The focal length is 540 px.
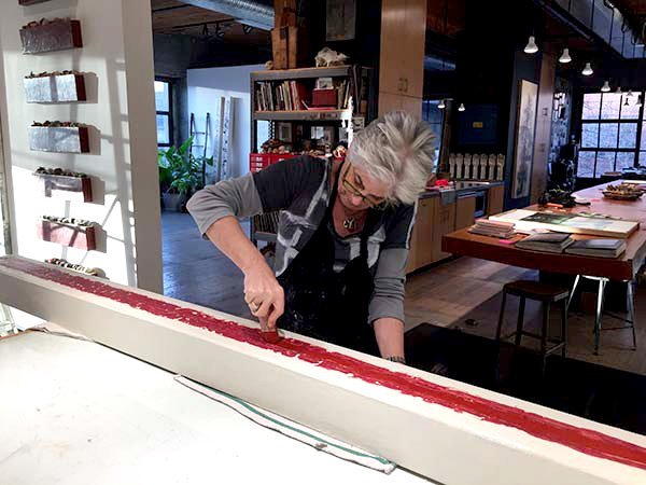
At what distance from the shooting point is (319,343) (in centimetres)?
128

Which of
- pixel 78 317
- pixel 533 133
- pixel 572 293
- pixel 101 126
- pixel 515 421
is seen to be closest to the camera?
pixel 515 421

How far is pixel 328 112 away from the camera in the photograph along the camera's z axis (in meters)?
5.01

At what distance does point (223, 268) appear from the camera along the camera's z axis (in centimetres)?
598

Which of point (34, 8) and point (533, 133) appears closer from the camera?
point (34, 8)

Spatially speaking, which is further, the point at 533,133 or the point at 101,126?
the point at 533,133

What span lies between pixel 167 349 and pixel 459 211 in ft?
18.3

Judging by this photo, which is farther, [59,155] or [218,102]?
[218,102]

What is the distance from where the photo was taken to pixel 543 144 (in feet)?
32.0

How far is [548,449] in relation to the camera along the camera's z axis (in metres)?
0.83

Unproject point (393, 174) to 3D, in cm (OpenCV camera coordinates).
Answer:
(19, -18, 143)

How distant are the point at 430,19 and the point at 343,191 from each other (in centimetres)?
676

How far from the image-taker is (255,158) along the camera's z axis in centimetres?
545

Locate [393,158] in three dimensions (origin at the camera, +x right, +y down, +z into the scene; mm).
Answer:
(185, -218, 1417)

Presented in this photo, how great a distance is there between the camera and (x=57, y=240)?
357cm

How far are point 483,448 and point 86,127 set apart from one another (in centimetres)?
310

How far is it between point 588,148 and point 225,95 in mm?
8392

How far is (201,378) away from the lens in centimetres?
127

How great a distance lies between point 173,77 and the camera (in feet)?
34.8

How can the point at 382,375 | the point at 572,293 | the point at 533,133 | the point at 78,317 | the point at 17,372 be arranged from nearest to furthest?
the point at 382,375, the point at 17,372, the point at 78,317, the point at 572,293, the point at 533,133

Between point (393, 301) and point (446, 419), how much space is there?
0.80 m

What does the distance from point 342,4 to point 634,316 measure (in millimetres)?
3877

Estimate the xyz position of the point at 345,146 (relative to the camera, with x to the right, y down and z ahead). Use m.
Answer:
(0.21, -0.92, 5.20)
